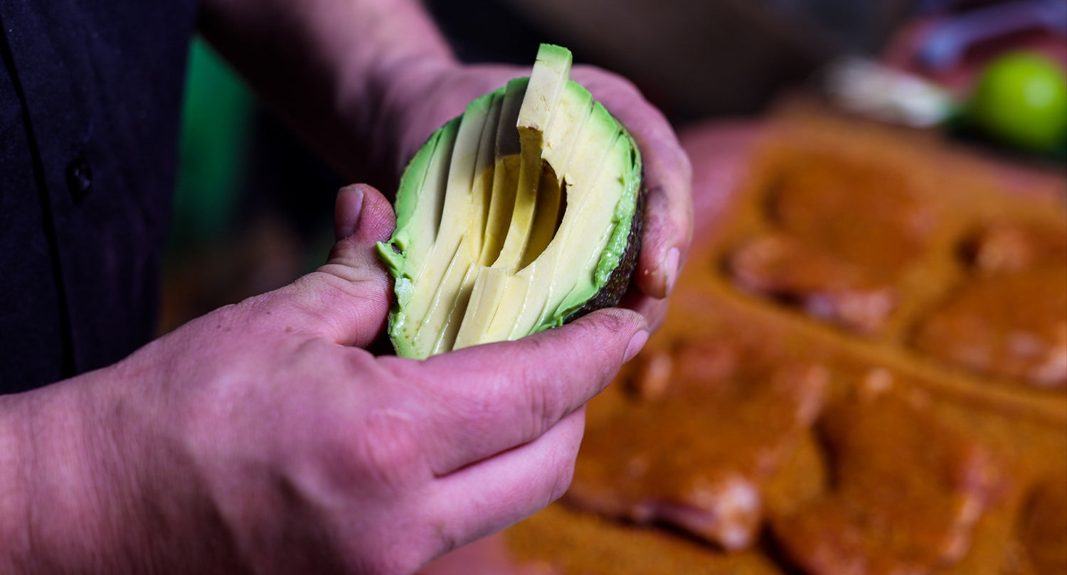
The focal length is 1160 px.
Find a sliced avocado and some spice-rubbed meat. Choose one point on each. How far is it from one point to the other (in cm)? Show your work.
Sliced avocado: pixel (514, 215), depth ≈ 34.7 cm
Spice-rubbed meat: pixel (697, 441), depth ≈ 51.8 cm
Difference in the image plane ≈ 12.0 cm
Depth difference = 51.8 − 34.7 = 17.1 cm
Straight-line distance = √(difference in the image plane² + depth difference²) = √(12.0² + 17.1²) = 20.9 cm
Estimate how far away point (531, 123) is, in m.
0.33
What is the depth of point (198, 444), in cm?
27.2
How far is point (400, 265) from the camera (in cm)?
32.4
